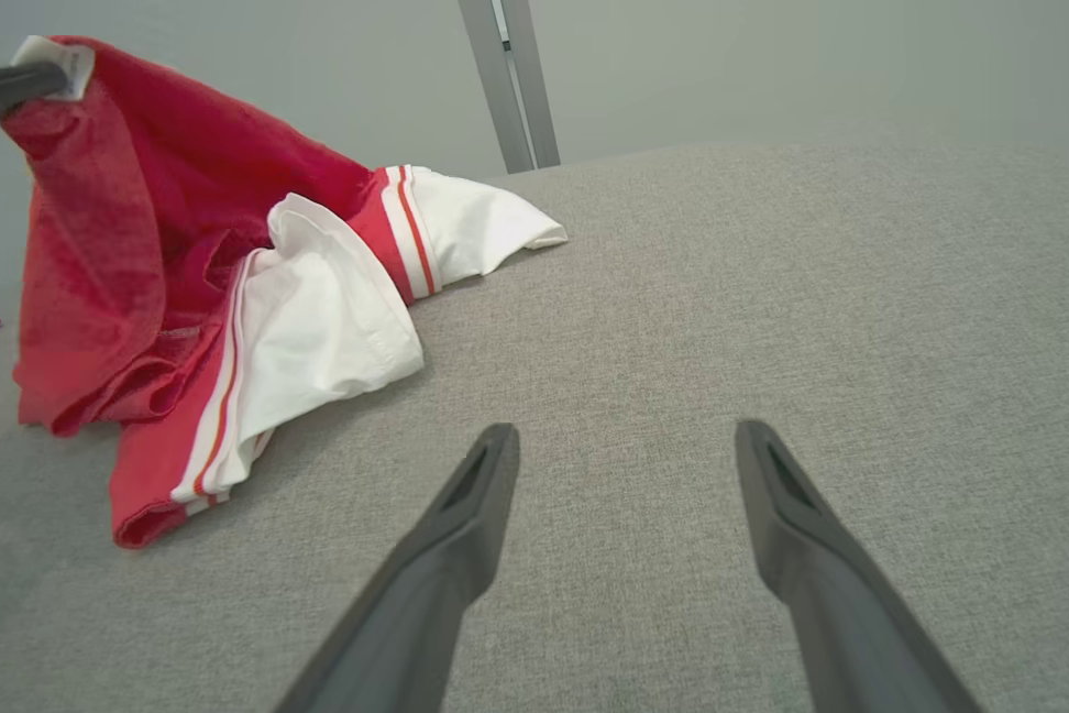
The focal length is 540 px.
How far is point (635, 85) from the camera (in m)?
0.692
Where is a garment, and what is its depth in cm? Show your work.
Position in the image: (233, 254)
Edges: (147, 542), (298, 133)
Apparent size = sqrt((298 - 147)^2 + (542 - 133)^2) = 436 px
Physical size: about 21.0 cm
Depth = focal length * physical size / apparent size = 540 * 21.0 / 436 = 26.0 cm
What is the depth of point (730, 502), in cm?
20.1
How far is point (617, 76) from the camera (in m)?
0.686
